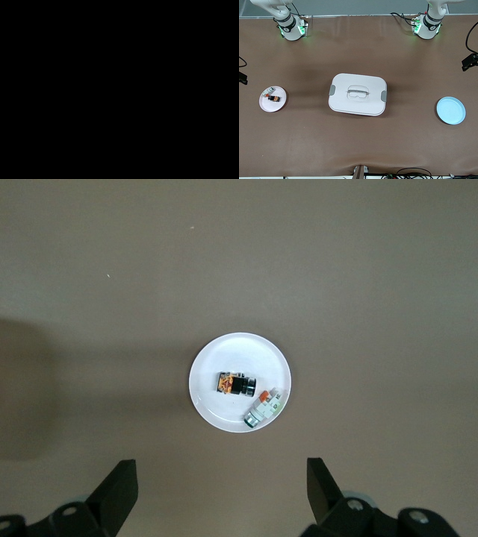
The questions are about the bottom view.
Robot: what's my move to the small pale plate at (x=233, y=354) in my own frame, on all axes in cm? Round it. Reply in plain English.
To touch the small pale plate at (x=233, y=354), the robot must shift its gripper 0 cm right, 3 cm up and 37 cm forward.
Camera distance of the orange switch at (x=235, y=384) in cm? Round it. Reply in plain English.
The orange switch at (x=235, y=384) sits 51 cm from the camera.
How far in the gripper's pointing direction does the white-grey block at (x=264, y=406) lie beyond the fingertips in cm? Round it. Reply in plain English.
The approach-axis offset between the TCP and the white-grey block at (x=264, y=406) is 34 cm.
